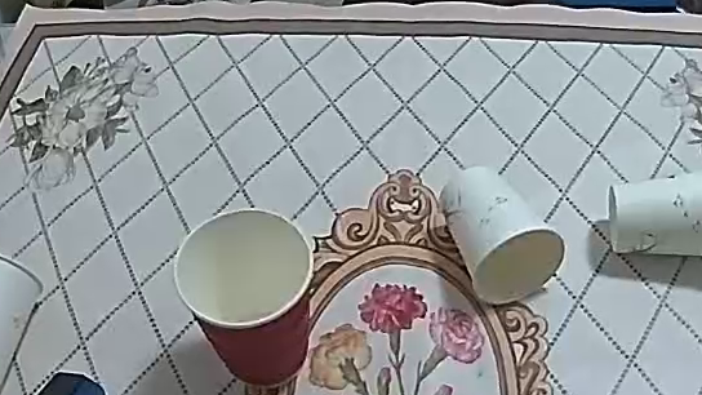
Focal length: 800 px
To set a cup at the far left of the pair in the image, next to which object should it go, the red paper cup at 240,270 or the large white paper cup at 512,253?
the red paper cup
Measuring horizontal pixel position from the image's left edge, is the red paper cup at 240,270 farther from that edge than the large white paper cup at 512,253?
no
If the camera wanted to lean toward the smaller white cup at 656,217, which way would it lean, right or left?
right
